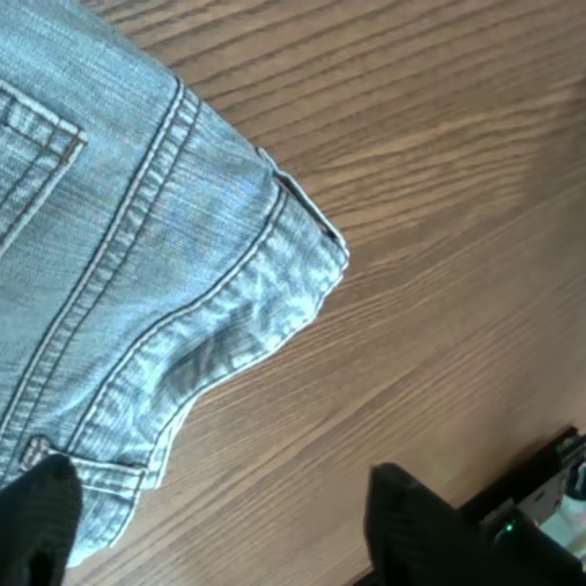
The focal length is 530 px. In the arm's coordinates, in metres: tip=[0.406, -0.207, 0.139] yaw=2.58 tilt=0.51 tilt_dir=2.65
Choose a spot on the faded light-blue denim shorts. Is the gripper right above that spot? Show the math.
Faded light-blue denim shorts: at (15, 251)
Spot straight below the gripper: (57, 262)
Offset right in the picture ≈ -0.014 m
Offset up in the picture ≈ 0.008 m
Picture right, in the arm's axes = (cos(yaw), sin(yaw)) = (cos(2.58), sin(2.58)) = (-0.846, 0.533)
Picture up, in the arm's axes = (-sin(yaw), cos(yaw)) = (-0.533, -0.846)
Move = offset right · picture right + offset up · picture up = -0.014 · (-0.846, 0.533) + 0.008 · (-0.533, -0.846) = (0.008, -0.014) m
Target = tip + move = (0.406, -0.207) + (0.008, -0.014) = (0.414, -0.221) m
Distance to move = √(0.008² + (-0.014)²) = 0.016 m
Lined up (within 0.02 m)? 0.016 < 0.02, so yes
